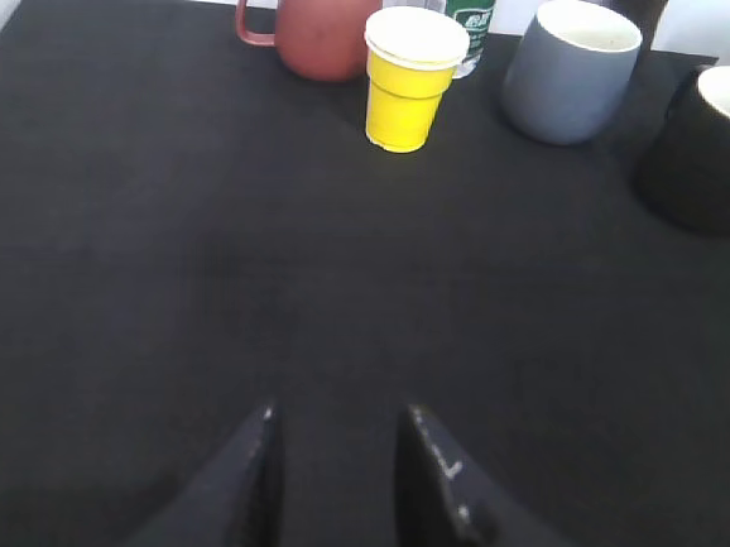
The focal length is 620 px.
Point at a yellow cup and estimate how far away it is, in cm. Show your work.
Location: (417, 44)
Edge pixels: (370, 79), (451, 79)
Size in pixels = 451 - 370 = 81 px
Physical size: about 5.5 cm
Distance from the camera = focal length * physical size / size in pixels = 620 * 5.5 / 81 = 42.1 cm
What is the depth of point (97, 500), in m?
0.278
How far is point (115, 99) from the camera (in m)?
0.481
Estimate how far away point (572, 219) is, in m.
0.436
